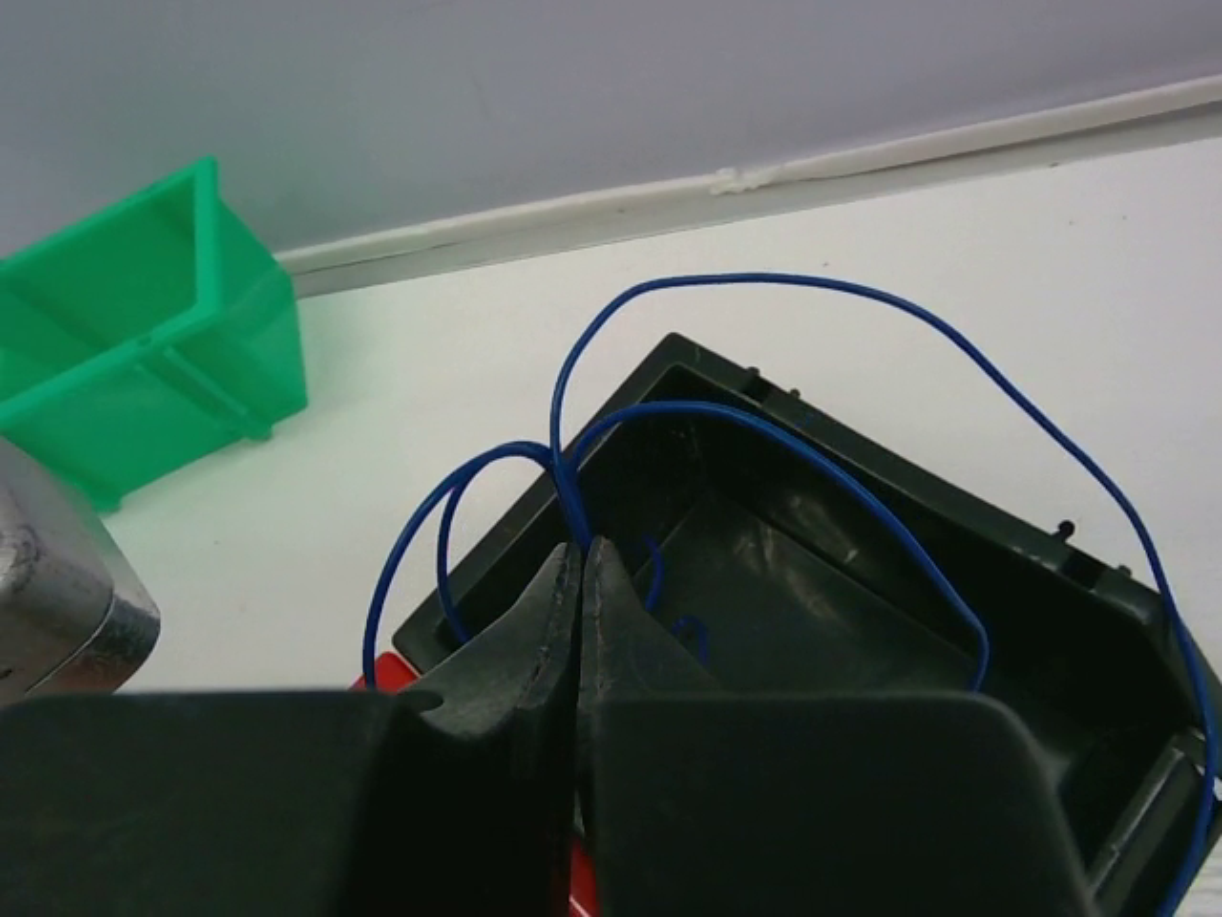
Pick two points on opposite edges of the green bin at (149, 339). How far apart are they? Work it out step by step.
Physical size: about 13.0 cm
Edges: (78, 224), (195, 457)
Apparent size = sqrt((195 - 78)^2 + (457 - 224)^2) = 261 px
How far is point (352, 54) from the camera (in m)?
0.346
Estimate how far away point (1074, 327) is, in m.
0.283
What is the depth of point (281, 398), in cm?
36.5
